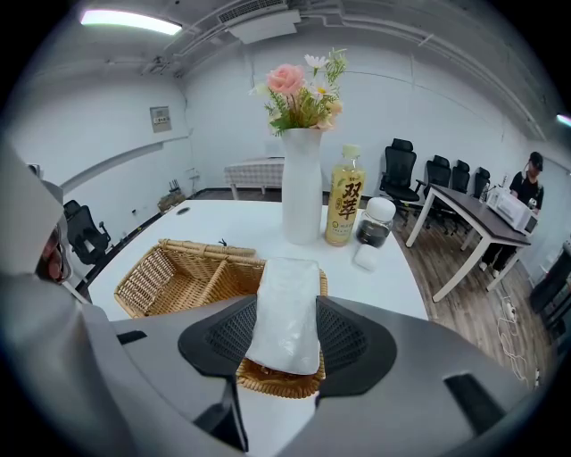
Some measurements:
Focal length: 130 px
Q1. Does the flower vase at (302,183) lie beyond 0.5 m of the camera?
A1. no

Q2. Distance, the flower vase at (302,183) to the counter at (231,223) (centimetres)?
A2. 27.0 cm

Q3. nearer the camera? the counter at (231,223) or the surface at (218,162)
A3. the counter at (231,223)

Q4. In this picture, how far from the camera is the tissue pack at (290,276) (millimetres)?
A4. 119 mm

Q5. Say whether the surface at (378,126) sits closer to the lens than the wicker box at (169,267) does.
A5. no

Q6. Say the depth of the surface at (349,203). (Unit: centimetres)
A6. 23.3 cm

